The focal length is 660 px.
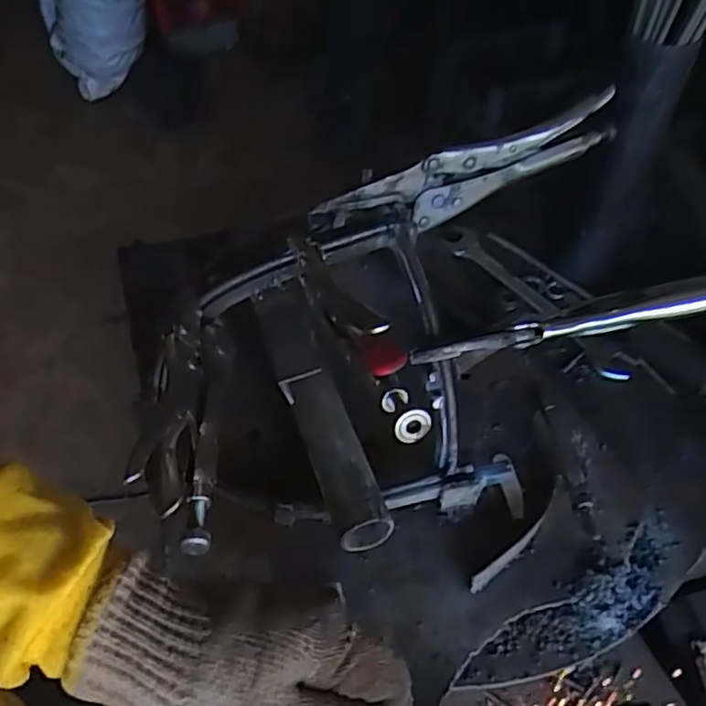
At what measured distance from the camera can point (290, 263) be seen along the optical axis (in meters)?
0.398

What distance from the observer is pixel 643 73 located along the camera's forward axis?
1.401 ft

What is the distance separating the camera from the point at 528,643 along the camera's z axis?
38.9cm

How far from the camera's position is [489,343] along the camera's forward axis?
0.356 meters

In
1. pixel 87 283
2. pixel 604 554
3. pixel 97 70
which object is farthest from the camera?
pixel 97 70

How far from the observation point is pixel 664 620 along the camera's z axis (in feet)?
2.997

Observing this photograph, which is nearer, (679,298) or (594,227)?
(679,298)

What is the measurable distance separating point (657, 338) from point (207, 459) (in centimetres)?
37.3

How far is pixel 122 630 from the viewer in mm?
248

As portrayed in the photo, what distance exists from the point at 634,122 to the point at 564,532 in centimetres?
28.3

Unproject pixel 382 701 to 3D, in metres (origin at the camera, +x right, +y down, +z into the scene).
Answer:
(0.013, 0.148, 0.279)

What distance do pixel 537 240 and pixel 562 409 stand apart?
182 millimetres

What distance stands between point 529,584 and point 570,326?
0.158 meters

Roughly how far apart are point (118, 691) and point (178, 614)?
0.109 ft

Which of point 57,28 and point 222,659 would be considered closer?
point 222,659

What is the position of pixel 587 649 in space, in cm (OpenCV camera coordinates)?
(13.9, 17.6, 38.8)

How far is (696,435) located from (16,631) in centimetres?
44.8

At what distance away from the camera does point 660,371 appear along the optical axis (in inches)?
20.47

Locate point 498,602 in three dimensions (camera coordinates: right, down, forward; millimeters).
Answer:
(84, 144, 380)

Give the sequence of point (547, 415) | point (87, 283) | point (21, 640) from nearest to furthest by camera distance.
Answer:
point (21, 640) → point (547, 415) → point (87, 283)

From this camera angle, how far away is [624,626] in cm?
39.4

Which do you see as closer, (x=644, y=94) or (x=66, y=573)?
(x=66, y=573)

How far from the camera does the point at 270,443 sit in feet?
1.468
